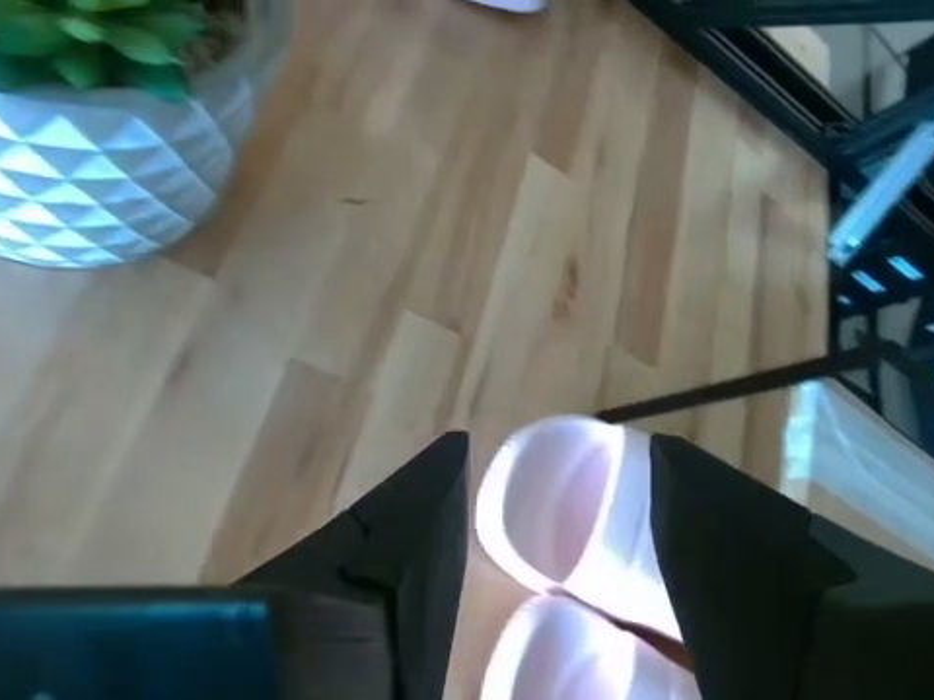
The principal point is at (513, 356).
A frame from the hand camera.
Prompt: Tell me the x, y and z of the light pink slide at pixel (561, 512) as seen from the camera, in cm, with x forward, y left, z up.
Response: [34.1, -2.7, -8.5]

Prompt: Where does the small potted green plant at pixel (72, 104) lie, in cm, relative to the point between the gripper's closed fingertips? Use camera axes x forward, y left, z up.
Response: [4.8, 12.1, 8.3]

